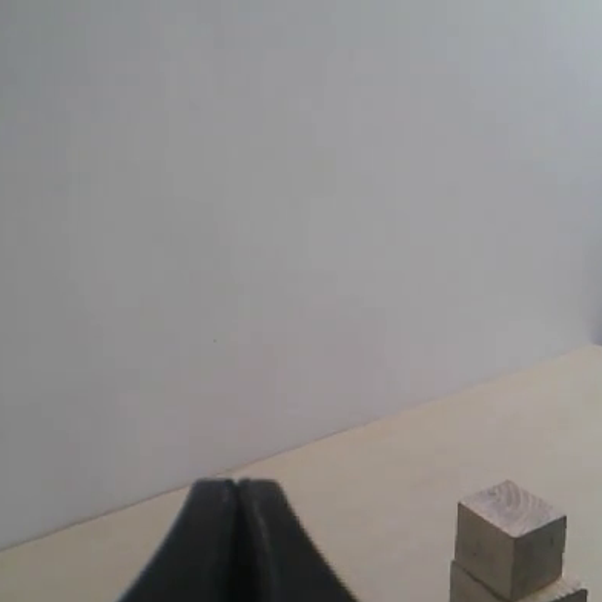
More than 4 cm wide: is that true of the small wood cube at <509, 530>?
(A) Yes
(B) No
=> (A) Yes
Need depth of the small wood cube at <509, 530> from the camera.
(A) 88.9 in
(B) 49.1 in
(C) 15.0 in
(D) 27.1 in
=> (C) 15.0 in
